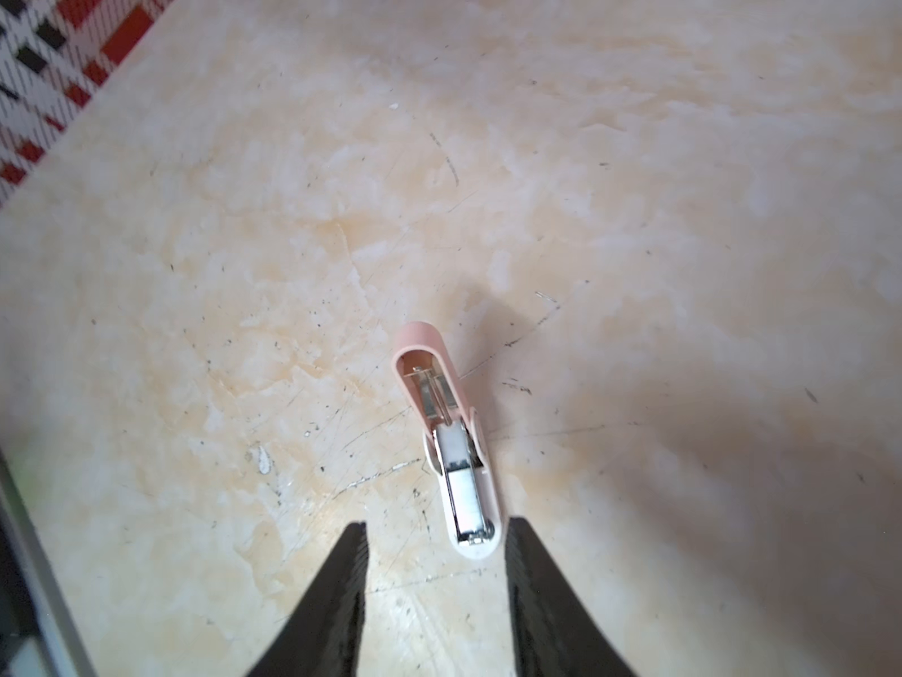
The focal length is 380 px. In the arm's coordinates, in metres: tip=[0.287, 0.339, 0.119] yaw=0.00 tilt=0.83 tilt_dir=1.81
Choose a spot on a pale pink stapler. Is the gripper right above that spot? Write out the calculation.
Pale pink stapler: pixel (456, 452)
Spot straight below the gripper: (480, 507)
Gap right in the image ≈ -0.010 m
Gap up in the image ≈ 0.025 m
Image right, in the arm's axes = (cos(yaw), sin(yaw)) = (cos(0.00), sin(0.00)) = (1.000, 0.000)
Image up, in the arm's axes = (-sin(yaw), cos(yaw)) = (0.000, 1.000)
Move = gap right · image right + gap up · image up = -0.010 · (1.000, 0.000) + 0.025 · (0.000, 1.000) = (-0.010, 0.025) m
Goal = tip + move = (0.287, 0.339) + (-0.010, 0.025) = (0.277, 0.364) m
Distance to move = √((-0.010)² + 0.025²) = 0.027 m
Lined up (within 0.02 m)? 0.027 ≥ 0.02, so no
